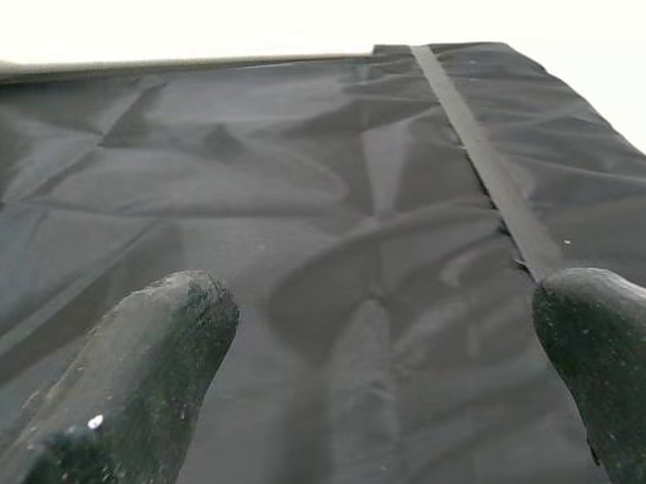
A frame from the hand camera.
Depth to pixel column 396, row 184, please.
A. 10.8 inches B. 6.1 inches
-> A
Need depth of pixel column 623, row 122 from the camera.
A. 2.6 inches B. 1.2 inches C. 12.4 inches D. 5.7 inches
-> C
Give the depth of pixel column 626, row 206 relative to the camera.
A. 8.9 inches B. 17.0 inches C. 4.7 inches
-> A
